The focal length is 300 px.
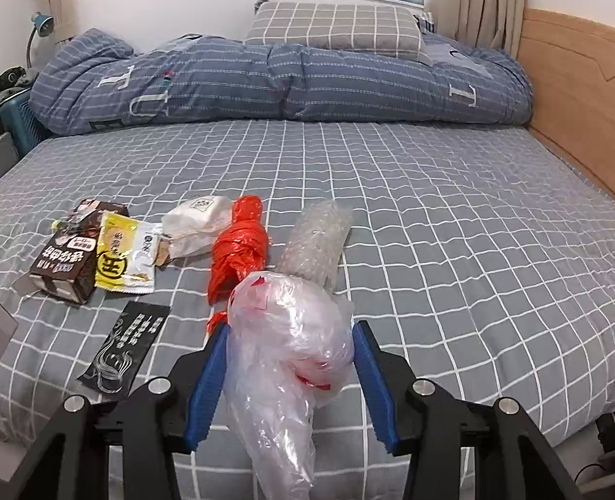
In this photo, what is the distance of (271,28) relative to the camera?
0.83 m

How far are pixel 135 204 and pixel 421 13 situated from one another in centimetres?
134.1

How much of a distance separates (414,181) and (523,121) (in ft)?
2.94

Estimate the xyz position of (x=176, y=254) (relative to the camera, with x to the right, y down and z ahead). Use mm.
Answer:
(-154, 5, 330)

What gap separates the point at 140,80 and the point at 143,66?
0.06 m

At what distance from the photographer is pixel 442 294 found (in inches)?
12.88

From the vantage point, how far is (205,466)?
0.591 feet

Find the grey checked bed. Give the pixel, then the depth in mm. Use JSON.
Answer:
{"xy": [457, 231], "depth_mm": 415}

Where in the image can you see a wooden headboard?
(603, 99)

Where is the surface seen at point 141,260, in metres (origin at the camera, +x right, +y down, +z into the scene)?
(-0.203, 0.012, 0.328)

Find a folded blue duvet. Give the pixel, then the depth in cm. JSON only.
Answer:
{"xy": [277, 80], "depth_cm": 72.3}

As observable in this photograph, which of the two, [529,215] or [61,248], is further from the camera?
[529,215]

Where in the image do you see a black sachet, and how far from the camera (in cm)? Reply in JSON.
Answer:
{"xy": [127, 342], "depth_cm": 24.5}

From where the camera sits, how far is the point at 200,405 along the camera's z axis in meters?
0.07

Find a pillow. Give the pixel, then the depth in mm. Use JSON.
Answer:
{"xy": [336, 26], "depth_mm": 806}

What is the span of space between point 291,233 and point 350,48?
76.6 centimetres

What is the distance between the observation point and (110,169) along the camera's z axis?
0.57 m

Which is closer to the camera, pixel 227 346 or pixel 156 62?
pixel 227 346

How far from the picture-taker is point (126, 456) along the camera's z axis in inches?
1.70

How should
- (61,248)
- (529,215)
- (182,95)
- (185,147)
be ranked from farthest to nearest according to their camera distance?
(182,95)
(185,147)
(529,215)
(61,248)

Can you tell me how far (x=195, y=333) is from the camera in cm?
27.0

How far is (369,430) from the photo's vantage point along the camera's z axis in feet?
0.69
